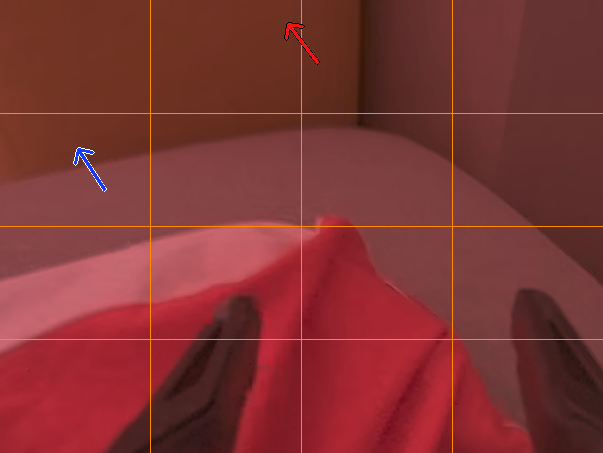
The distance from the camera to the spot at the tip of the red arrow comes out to 48 cm.
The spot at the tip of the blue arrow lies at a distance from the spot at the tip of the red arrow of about 18 cm.
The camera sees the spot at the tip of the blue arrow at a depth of 48 cm.
